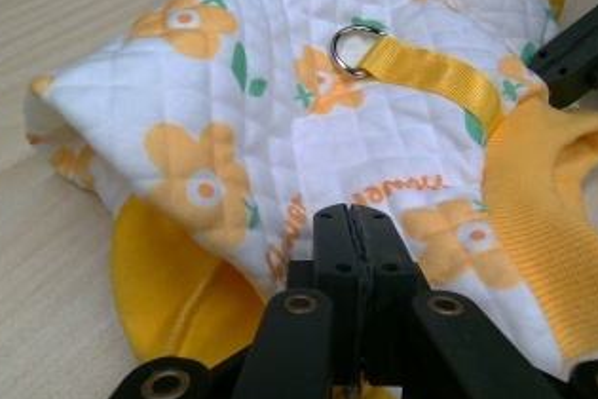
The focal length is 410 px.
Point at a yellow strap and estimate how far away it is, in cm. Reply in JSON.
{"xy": [428, 73], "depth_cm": 12.9}
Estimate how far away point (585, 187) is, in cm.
17.0
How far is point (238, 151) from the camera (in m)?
0.096
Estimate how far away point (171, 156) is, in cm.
8.5
